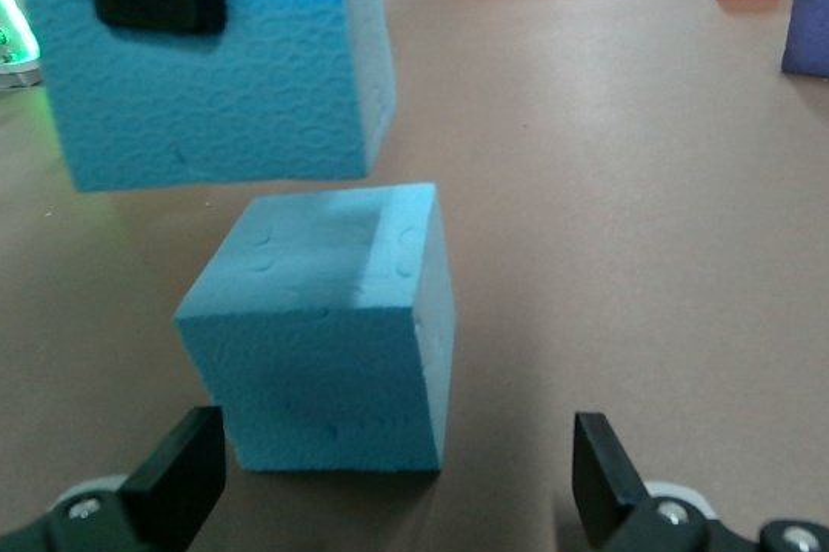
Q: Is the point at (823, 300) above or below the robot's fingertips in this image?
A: above
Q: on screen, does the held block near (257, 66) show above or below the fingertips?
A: above
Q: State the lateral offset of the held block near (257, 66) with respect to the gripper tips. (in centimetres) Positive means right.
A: -2.5
